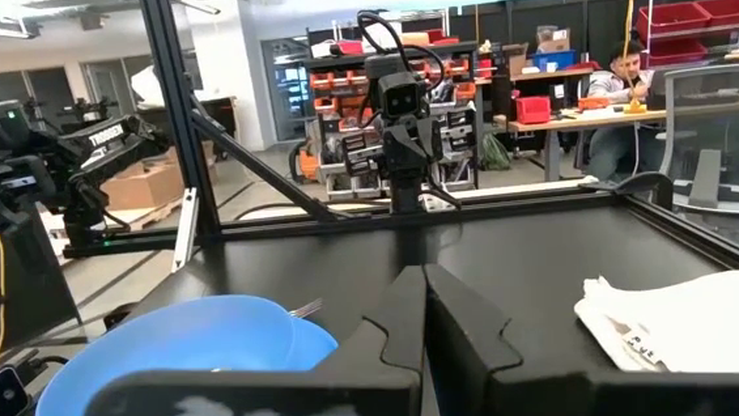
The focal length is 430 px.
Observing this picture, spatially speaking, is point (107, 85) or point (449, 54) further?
point (107, 85)

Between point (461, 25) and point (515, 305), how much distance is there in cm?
460.9

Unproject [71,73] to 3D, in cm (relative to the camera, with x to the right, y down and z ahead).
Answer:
(-343.0, -154.3, 491.2)

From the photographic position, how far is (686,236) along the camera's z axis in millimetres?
543

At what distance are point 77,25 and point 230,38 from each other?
65.38 inches

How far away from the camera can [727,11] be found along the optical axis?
11.232 feet

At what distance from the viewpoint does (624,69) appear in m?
2.878

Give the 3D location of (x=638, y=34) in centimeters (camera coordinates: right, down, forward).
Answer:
(242.5, -155.9, 371.5)

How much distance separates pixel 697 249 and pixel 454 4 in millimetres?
4570

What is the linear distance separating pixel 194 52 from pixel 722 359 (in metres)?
5.800

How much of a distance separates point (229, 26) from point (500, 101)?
3.805 m

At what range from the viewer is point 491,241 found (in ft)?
2.033

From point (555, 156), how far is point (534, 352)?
9.378 feet

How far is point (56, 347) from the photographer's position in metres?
2.080

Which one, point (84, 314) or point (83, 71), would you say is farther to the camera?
point (83, 71)

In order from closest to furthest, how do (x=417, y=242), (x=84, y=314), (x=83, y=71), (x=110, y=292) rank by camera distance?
1. (x=417, y=242)
2. (x=84, y=314)
3. (x=110, y=292)
4. (x=83, y=71)

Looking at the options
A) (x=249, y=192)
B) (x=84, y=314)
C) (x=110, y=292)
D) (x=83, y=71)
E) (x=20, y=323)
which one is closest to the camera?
(x=20, y=323)

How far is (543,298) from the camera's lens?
0.457 metres

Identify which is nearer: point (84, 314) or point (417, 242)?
point (417, 242)

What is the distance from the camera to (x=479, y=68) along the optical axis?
2615 millimetres

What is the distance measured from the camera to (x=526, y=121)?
234.6cm

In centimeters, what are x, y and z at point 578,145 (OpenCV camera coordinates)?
(149.3, -44.2, 296.6)

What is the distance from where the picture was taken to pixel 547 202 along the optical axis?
719 mm
